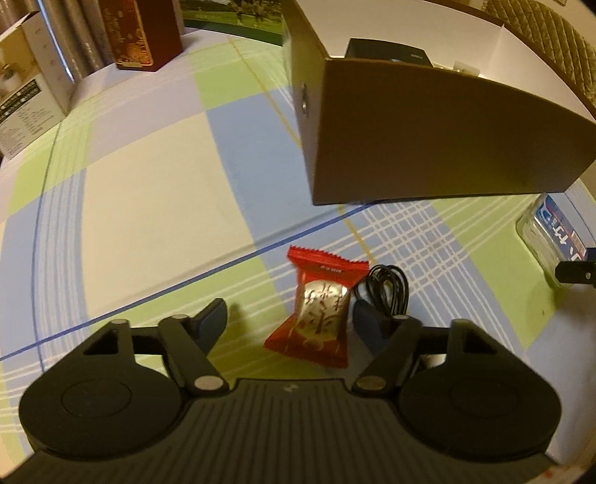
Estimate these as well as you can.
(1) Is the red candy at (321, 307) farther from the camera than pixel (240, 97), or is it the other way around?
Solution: Pixel (240, 97) is further away.
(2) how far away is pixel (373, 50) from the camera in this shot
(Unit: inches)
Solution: It's about 7.4 inches away.
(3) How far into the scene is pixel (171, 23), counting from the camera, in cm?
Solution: Somewhere near 28.4 centimetres.
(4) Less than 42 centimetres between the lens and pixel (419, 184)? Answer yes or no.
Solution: Yes
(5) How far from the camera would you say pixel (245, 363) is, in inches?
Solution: About 6.2 inches from the camera.
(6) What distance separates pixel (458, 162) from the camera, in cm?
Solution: Roughly 16.7 centimetres from the viewpoint.
